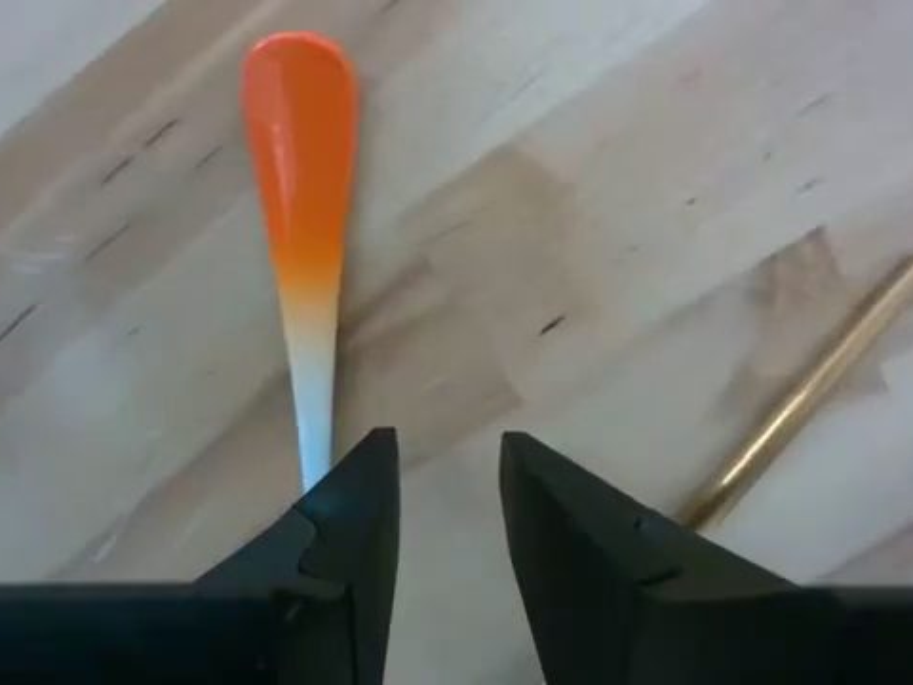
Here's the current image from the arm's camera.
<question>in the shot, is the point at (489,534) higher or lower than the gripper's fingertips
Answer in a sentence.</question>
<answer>The point at (489,534) is lower in the shot.</answer>
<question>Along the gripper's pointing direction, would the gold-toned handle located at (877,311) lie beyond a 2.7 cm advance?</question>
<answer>no</answer>
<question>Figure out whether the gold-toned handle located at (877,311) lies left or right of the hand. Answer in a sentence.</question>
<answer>To line up with the gold-toned handle located at (877,311), the gripper must shift right.</answer>
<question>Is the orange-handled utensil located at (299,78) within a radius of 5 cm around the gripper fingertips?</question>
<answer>no</answer>
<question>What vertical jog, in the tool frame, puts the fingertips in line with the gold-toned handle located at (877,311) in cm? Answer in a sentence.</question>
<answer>Looking through the wrist camera, the vertical separation between the gripper's forward line and the gold-toned handle located at (877,311) is 2 cm up.</answer>
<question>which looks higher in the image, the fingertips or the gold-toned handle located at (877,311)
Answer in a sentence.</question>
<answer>In the image, the gold-toned handle located at (877,311) appears higher than the fingertips.</answer>
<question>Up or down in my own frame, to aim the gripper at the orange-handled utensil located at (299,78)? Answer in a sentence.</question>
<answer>In the end effector's frame, pointing straight at the orange-handled utensil located at (299,78) requires the gripper to move up.</answer>
